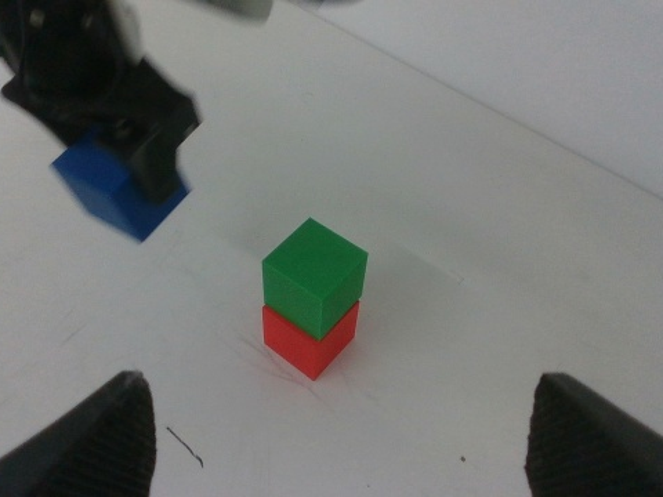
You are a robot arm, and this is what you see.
[INFO] TCP to the green cube at x=316, y=264 along tool axis: 27 cm
